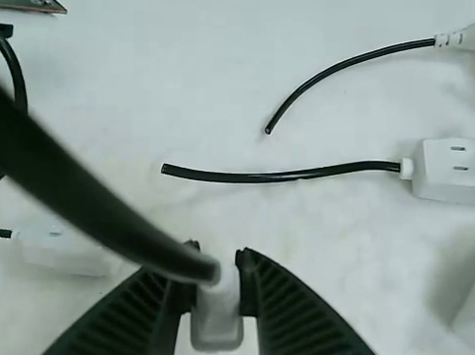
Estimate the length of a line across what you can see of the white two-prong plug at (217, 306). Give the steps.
True span ≈ 1.2 cm
Edge pixels: (196, 306), (239, 306)
Span in pixels = 239 - 196 = 43 px
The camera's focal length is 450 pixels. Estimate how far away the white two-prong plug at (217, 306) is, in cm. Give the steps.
Distance = focal length × true span / span in pixels = 450 × 1.2 / 43 = 12.6 cm
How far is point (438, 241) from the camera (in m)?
0.223
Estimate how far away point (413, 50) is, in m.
0.283
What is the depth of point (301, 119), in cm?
26.7
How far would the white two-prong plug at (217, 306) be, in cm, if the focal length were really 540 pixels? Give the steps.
Distance = focal length × true span / span in pixels = 540 × 1.2 / 43 = 15.1 cm
